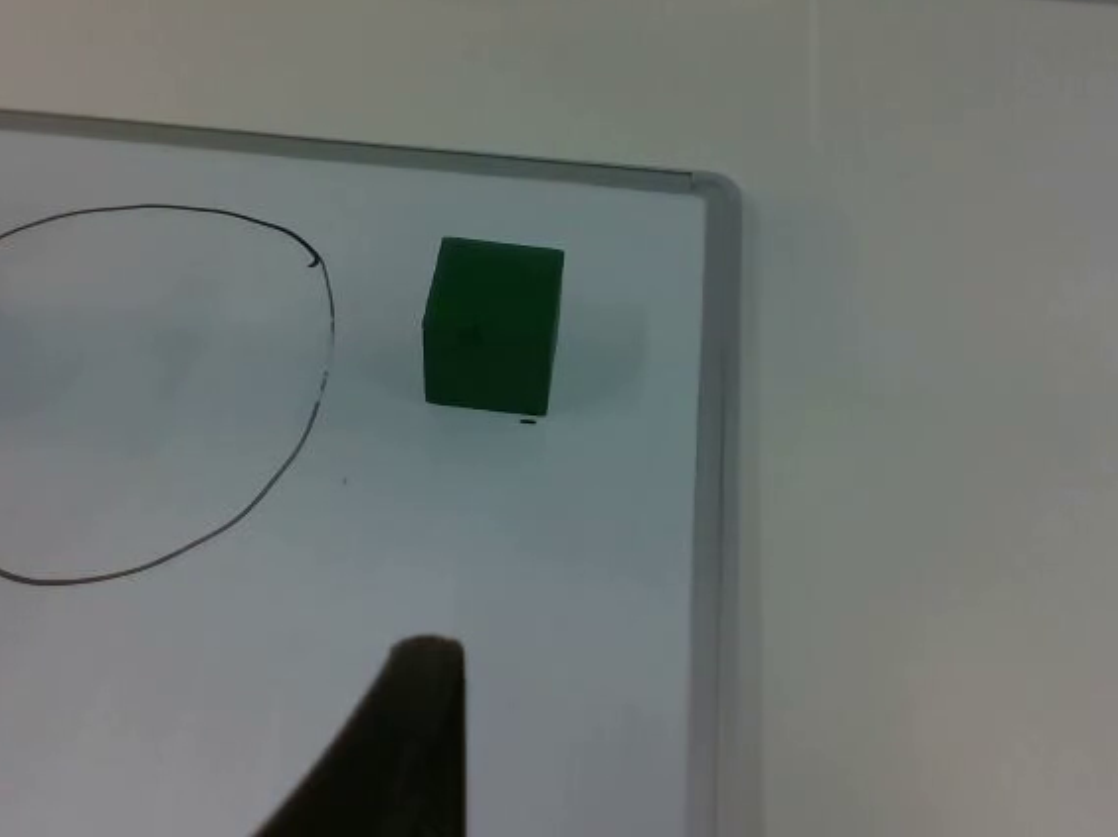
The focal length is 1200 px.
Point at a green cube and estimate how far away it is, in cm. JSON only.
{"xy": [491, 317], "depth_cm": 44.8}
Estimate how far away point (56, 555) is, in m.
0.44
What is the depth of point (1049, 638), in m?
0.42
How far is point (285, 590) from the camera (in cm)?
42.7
